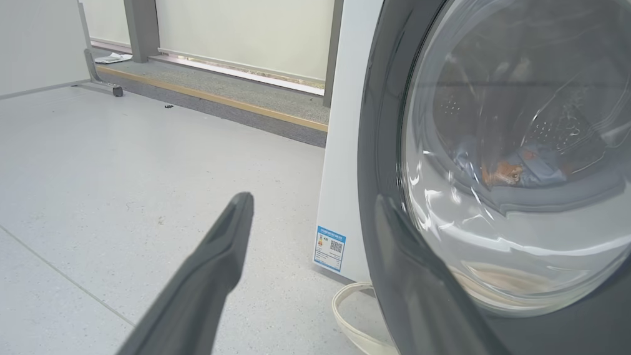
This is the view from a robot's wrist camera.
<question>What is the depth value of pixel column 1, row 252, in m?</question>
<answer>~0.713 m.</answer>
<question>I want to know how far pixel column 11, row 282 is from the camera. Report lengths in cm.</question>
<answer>~64.9 cm.</answer>
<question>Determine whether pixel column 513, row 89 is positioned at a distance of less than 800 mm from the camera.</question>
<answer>Yes.</answer>
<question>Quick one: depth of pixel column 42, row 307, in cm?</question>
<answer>~60.8 cm.</answer>
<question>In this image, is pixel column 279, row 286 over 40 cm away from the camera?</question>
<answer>Yes.</answer>
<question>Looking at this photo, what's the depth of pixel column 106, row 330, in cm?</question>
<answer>~58.2 cm.</answer>
